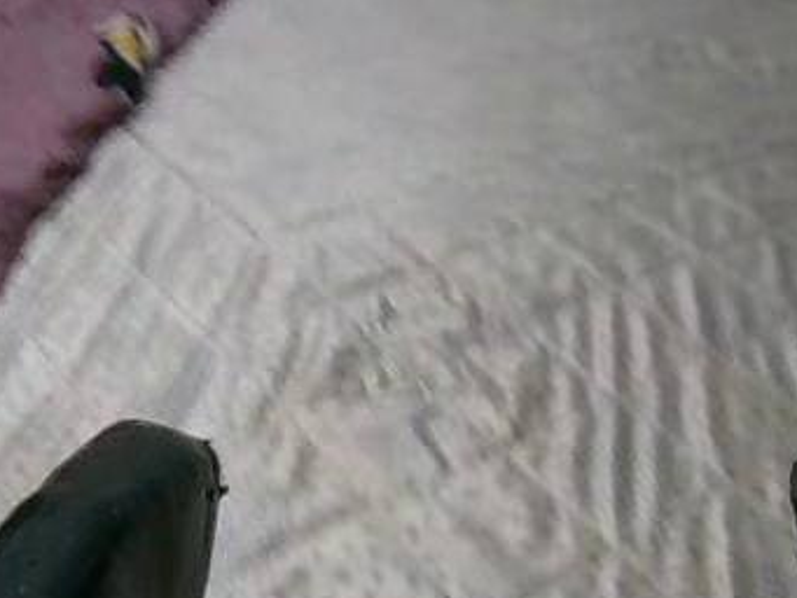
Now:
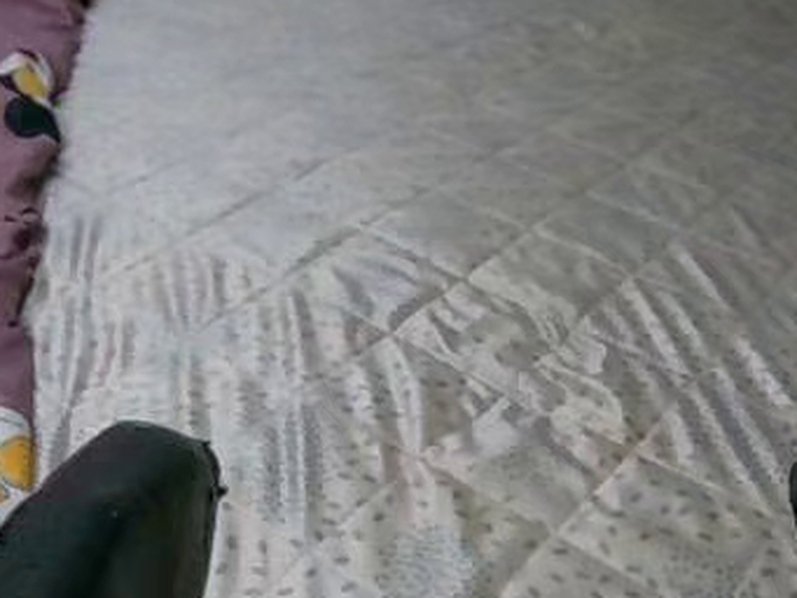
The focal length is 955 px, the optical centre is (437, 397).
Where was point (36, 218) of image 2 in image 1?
[74, 156]
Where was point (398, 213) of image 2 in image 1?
[406, 198]
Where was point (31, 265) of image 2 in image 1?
[51, 194]
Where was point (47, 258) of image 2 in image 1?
[70, 191]
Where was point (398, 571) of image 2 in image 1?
hidden
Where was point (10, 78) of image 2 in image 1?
[106, 34]
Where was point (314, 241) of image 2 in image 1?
[308, 211]
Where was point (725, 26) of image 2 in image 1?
out of view
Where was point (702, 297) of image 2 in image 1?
[677, 322]
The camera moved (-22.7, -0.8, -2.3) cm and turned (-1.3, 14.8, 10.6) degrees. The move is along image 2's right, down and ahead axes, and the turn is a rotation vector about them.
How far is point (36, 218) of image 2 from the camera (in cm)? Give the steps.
Match in image 1: (74, 156)
Lens distortion: small
Corrected for the turn = (74, 156) rotated by (1.3, -14.8, -10.6) degrees = (-299, 201)
Parallax in x = -299 − 36 = -335 px
Pixels from centre = -299 − 437 = -736 px
Depth = (focal length × move right − pixels from centre × move ahead) ÷ parallax = (955 × (-22.7) − (-736) × (-2.3)) ÷ (-335) = (-21678.5 − 1692.8) ÷ (-335) = -23371.3 ÷ (-335) = 69.8 cm
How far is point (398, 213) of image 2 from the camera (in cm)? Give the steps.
Match in image 1: (406, 198)
Lens distortion: small
Corrected for the turn = (406, 198) rotated by (1.3, -14.8, -10.6) degrees = (111, 198)
Parallax in x = 111 − 398 = -287 px
Pixels from centre = 111 − 437 = -326 px
Depth = (focal length × move right − pixels from centre × move ahead) ÷ parallax = (955 × (-22.7) − (-326) × (-2.3)) ÷ (-287) = (-21678.5 − 749.8) ÷ (-287) = -22428.3 ÷ (-287) = 78.1 cm
